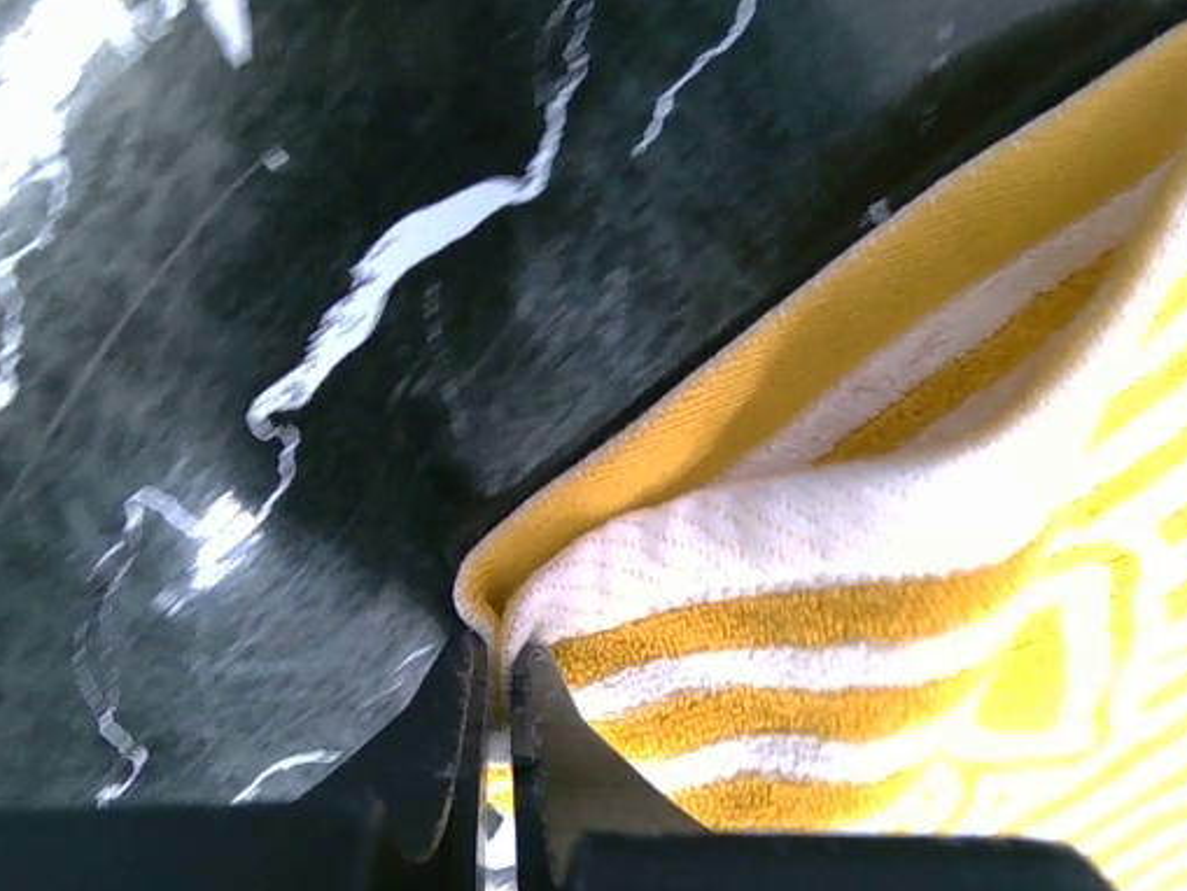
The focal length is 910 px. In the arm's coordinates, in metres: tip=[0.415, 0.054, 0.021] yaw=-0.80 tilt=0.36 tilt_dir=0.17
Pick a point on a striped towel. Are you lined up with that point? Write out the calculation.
Striped towel: at (915, 572)
Spot straight below the gripper: (504, 665)
Error right in the picture: about 0.059 m
Error up in the picture: about 0.022 m
Picture right, in the arm's axes = (cos(yaw), sin(yaw)) = (cos(-0.80), sin(-0.80)) = (0.697, -0.717)
Picture up, in the arm's axes = (-sin(yaw), cos(yaw)) = (0.717, 0.697)
Move = error right * picture right + error up * picture up = 0.059 * (0.697, -0.717) + 0.022 * (0.717, 0.697) = (0.057, -0.027) m
Goal = tip + move = (0.415, 0.054) + (0.057, -0.027) = (0.472, 0.027) m
Length of the move = sqrt(0.057^2 + (-0.027)^2) = 0.063 m
Lined up (within 0.02 m)? 0.063 >= 0.02, so no
